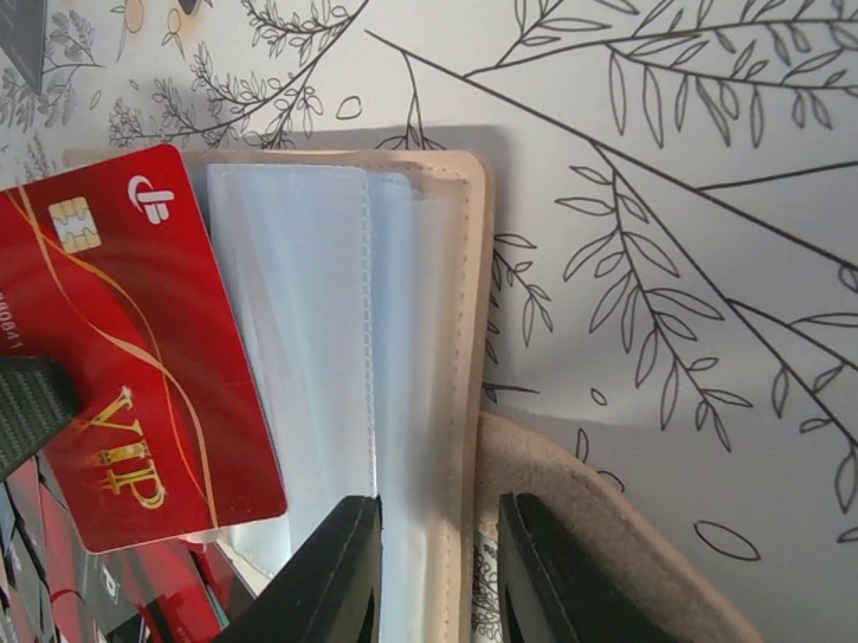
Would rotating the camera to the left push the black VIP card @ (6,17) further from the centre of view?
no
When the red card @ (92,275) is dragged toward the photo's centre, which side of it leads, right or left?
right
For the red card @ (92,275) and the black VIP card @ (6,17) to be equally far from the camera by moving only the black VIP card @ (6,17), should the black VIP card @ (6,17) go away from the camera or toward the camera?
toward the camera
If a scanner read this picture from top to bottom, which of the black VIP card @ (6,17) or the red card @ (92,275) would get scanned first?
the black VIP card
